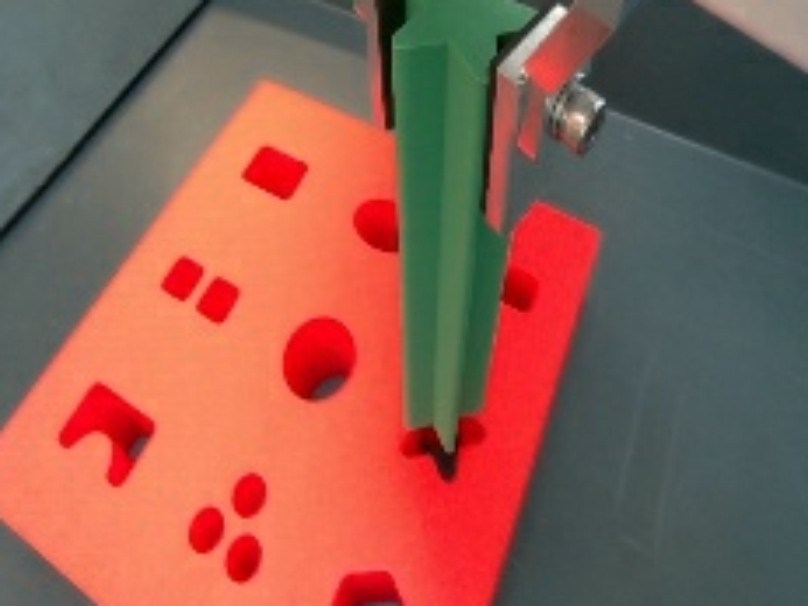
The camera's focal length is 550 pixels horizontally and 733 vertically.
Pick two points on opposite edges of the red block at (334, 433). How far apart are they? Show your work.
True size ≈ 22.7 cm
Opposite edges: (84, 320), (517, 517)
Apparent size = √((517 - 84)² + (517 - 320)²) = 476 px
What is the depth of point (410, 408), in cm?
21.2
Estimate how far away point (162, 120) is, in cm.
41.2
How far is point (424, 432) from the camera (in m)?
0.26
